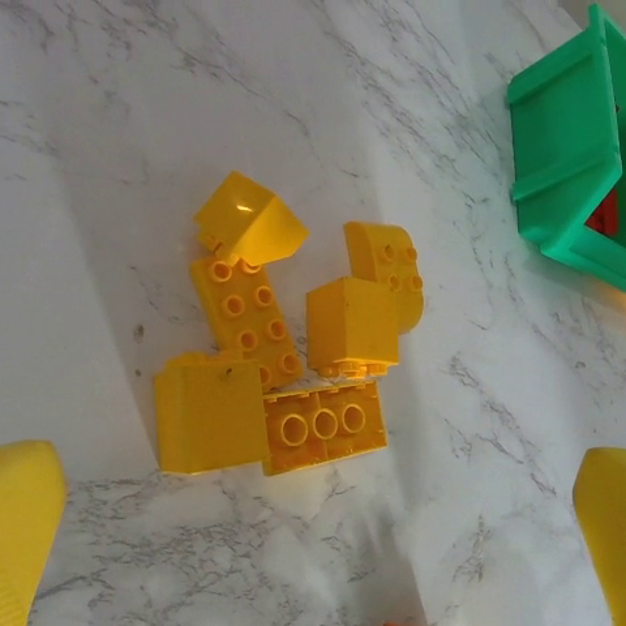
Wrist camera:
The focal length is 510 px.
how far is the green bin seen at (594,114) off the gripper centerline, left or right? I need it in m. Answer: 0.186 meters right
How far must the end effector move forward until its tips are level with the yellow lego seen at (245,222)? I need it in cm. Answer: 12.9 centimeters
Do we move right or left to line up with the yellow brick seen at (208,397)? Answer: Left
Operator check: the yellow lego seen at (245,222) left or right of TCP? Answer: Left
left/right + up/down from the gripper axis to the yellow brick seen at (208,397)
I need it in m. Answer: 0.040 meters left, 0.045 meters down
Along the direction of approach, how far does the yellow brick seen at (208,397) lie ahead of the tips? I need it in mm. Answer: 76 millimeters
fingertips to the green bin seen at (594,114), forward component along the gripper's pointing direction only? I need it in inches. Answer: 11.9 inches
